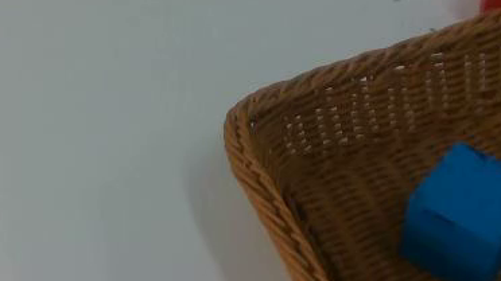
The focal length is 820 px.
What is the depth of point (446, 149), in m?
0.506
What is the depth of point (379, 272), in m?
0.452
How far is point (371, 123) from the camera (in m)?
0.497
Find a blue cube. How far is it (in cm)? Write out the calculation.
Location: (470, 210)
Opposite edges: (433, 273), (500, 161)
Apparent size = sqrt((500 - 433)**2 + (273 - 161)**2) = 131 px
True size ~ 6.8 cm
Depth = focal length * true size / apparent size = 820 * 6.8 / 131 = 42.6 cm
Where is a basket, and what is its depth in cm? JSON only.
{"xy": [333, 145], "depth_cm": 49.6}
